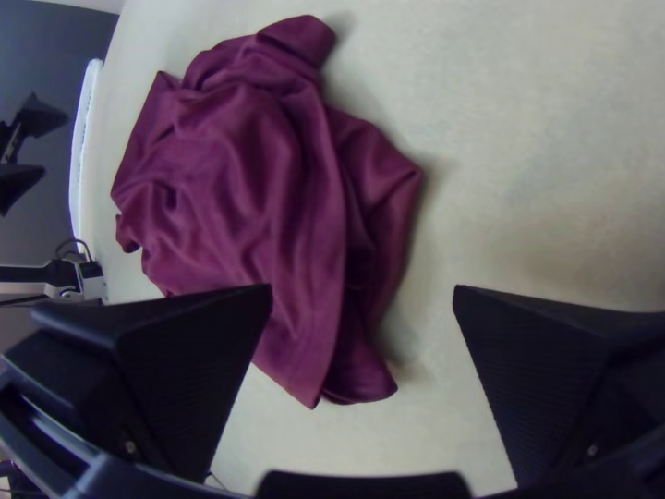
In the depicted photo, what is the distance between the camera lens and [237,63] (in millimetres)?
172

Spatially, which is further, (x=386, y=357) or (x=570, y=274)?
(x=386, y=357)

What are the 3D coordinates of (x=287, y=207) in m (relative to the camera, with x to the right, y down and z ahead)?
(-0.022, -0.020, 0.152)

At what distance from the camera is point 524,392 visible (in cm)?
6.3

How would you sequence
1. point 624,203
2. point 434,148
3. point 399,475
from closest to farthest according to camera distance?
point 624,203 → point 434,148 → point 399,475

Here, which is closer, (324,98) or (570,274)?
(570,274)

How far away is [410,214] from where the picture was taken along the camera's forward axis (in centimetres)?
14.8

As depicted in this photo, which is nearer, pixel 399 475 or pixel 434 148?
pixel 434 148

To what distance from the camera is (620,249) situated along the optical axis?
0.093 metres

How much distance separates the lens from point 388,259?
0.153 metres

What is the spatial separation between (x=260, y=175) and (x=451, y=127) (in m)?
0.097

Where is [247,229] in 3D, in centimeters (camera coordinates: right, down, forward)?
(-4.6, -1.0, 16.6)

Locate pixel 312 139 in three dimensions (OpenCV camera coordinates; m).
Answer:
(-0.010, -0.054, 0.151)

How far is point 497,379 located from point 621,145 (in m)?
0.107

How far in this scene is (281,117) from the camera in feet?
0.508

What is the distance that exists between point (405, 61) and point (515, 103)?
6.0cm

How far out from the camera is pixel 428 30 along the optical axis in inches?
4.92

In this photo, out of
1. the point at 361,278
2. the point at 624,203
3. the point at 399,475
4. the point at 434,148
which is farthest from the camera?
the point at 399,475

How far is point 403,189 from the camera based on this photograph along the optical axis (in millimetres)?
141

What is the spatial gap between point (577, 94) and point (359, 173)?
0.358 feet

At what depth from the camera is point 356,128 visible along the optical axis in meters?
0.147

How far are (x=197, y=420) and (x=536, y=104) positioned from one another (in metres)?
0.163

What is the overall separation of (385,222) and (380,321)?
5.6 centimetres
